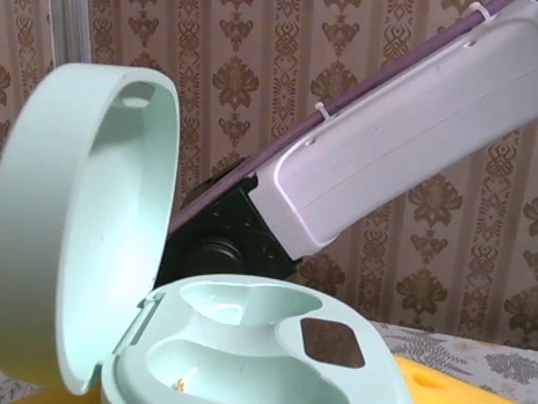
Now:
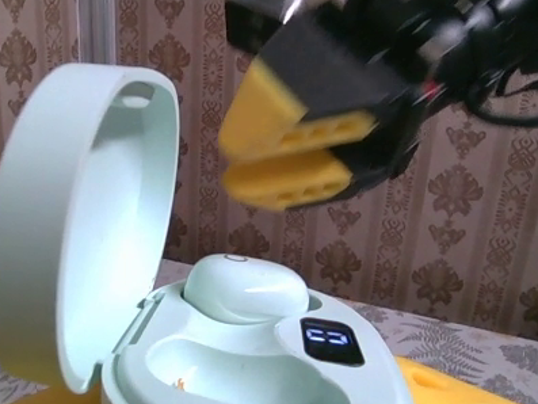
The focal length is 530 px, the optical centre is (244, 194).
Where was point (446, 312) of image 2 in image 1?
[432, 322]
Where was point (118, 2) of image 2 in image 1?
[92, 22]
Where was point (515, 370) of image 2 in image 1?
[500, 380]
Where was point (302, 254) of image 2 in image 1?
hidden
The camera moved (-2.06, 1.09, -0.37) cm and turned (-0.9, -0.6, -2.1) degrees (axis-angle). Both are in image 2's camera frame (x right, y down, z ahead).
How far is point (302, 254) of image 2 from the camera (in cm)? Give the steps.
In image 1: hidden, so can't triangulate
Depth ~ 79.8 cm
